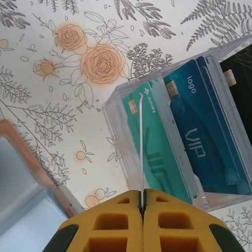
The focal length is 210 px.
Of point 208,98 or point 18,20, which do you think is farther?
point 18,20

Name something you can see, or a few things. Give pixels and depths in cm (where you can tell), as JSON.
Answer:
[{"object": "blue card", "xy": [199, 131], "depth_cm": 13.9}, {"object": "clear box", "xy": [115, 121]}, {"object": "thin card", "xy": [163, 142], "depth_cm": 14.6}, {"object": "teal card", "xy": [154, 147], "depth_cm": 15.3}]

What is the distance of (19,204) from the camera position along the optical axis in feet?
0.615

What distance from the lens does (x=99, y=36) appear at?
203 millimetres

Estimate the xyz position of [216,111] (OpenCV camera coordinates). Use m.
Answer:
(0.058, -0.010, 0.128)

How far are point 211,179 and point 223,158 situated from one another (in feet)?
0.060

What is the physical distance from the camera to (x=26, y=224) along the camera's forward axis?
18.5 cm

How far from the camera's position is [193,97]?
139mm

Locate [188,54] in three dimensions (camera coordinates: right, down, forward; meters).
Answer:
(0.061, -0.070, 0.196)

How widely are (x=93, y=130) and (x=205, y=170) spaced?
0.106 meters

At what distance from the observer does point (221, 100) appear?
0.126 meters

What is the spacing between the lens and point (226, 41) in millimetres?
195

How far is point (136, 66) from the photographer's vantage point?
199 mm

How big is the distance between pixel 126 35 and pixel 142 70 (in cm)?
3.8

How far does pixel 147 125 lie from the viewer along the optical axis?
0.154 m

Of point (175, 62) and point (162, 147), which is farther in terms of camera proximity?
point (175, 62)

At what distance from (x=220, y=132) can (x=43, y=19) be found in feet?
0.642
